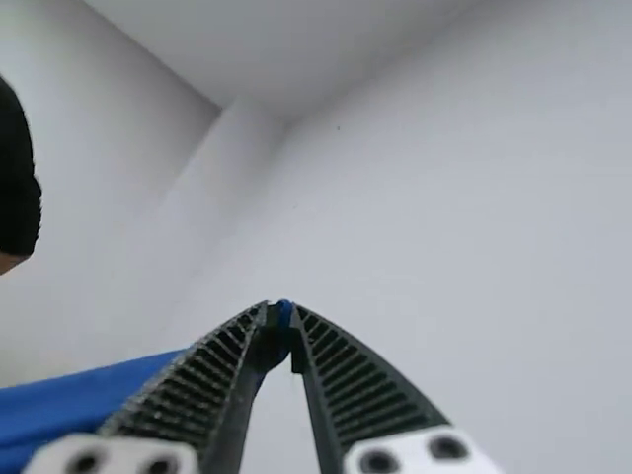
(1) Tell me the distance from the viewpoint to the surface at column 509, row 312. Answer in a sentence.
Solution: The scene depth at the surface at column 509, row 312 is 36.3 cm.
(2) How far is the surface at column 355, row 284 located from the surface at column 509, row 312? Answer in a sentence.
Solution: A string stretched from the surface at column 355, row 284 to the surface at column 509, row 312 would measure 21.9 cm.
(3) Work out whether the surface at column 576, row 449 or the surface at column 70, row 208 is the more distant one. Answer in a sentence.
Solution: Of the surface at column 576, row 449 and the surface at column 70, row 208, the one farther from the camera is the surface at column 70, row 208.
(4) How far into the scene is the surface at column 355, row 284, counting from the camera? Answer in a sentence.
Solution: Looking through the camera, the surface at column 355, row 284 is about 55.7 cm away.
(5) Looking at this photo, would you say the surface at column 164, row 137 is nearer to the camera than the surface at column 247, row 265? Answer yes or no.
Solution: no
